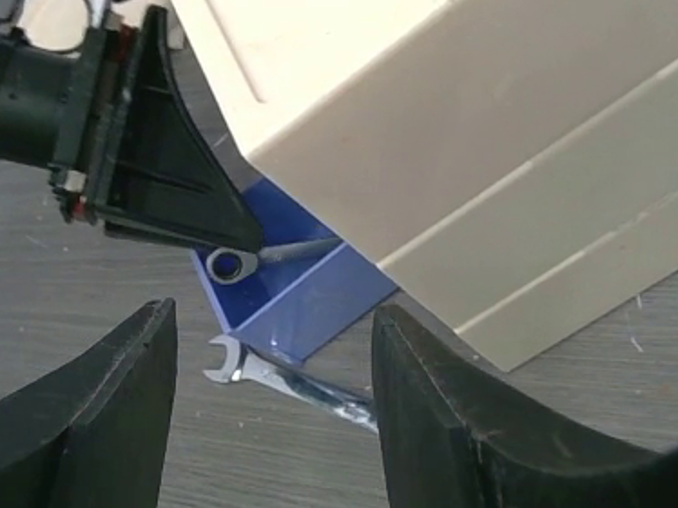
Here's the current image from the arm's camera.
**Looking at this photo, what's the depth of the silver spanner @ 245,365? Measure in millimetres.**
From the lens, the silver spanner @ 245,365 is about 446 millimeters away.

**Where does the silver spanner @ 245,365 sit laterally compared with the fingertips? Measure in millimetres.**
In the left-right direction, the silver spanner @ 245,365 is displaced from the claw by 21 millimeters to the left.

